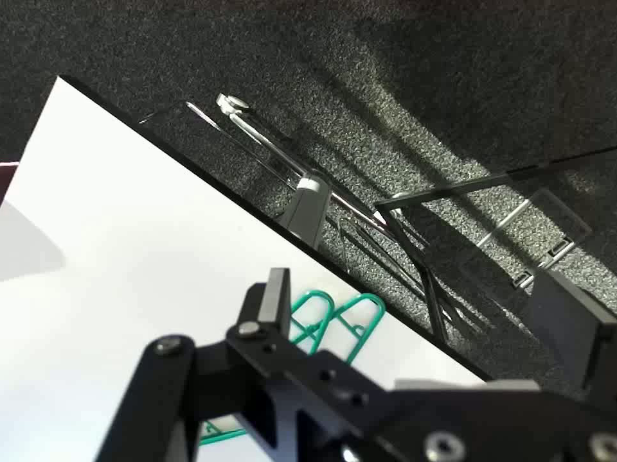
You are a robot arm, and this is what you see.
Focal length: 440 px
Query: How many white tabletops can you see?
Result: You can see one white tabletop.
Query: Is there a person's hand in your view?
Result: No, there isn't.
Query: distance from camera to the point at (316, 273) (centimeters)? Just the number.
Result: 58.1
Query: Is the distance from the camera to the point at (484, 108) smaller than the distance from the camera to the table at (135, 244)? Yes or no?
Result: No.
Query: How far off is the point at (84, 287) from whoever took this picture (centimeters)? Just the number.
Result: 63.9
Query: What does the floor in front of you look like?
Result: Dark grey, speckled carpet
